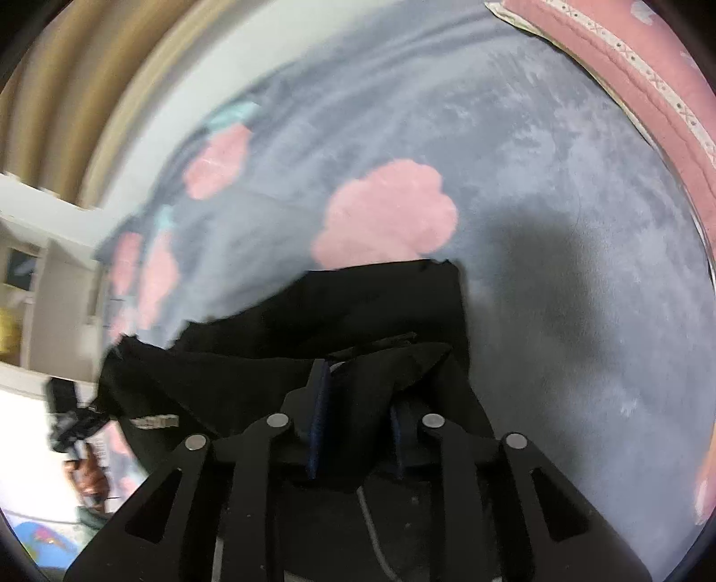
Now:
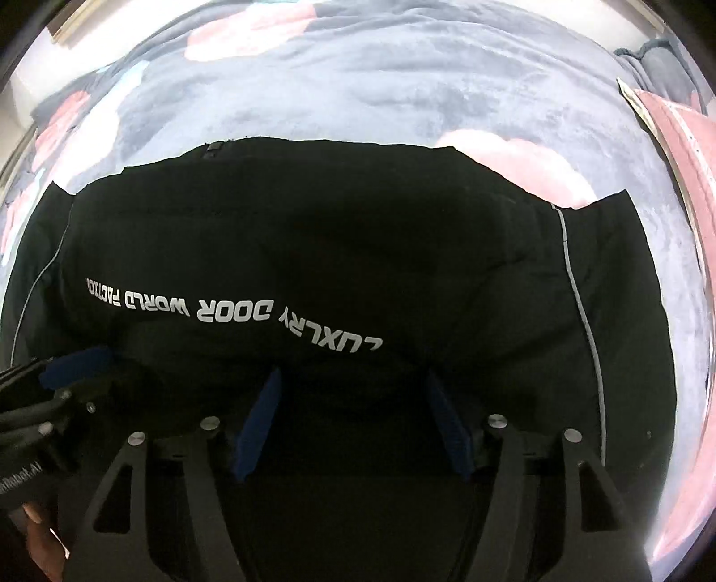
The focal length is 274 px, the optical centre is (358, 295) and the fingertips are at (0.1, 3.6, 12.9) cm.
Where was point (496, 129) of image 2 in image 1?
[356, 174]
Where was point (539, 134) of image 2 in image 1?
[388, 151]
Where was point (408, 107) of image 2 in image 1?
[307, 191]
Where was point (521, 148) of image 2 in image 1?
[372, 178]
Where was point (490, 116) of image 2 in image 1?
[353, 165]
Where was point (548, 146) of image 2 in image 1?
[395, 158]
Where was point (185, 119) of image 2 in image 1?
[210, 250]
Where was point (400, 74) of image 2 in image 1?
[300, 166]
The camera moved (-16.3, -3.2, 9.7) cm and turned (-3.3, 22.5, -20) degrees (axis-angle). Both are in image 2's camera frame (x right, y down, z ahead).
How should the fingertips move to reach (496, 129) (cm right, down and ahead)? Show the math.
Same point in image 1: (356, 174)
Lens distortion: too large to triangulate
Depth ≈ 15.8 cm
Right of the camera ≈ 10.3 cm
Down from the camera ≈ -12.5 cm
Offset = (right, down, depth) − fingertips = (10.3, -12.5, 15.8) − (0.1, 3.6, 12.9) = (10.2, -16.1, 2.9) cm
Between the fingers? no
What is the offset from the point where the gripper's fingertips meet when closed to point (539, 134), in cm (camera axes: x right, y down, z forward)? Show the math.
Same point in image 1: (388, 151)
Lens distortion: too large to triangulate
Depth ≈ 15.7 cm
Right of the camera ≈ 14.7 cm
Down from the camera ≈ -13.2 cm
Offset = (right, down, depth) − fingertips = (14.7, -13.2, 15.7) − (0.1, 3.6, 12.9) = (14.6, -16.8, 2.8) cm
Between the fingers? no
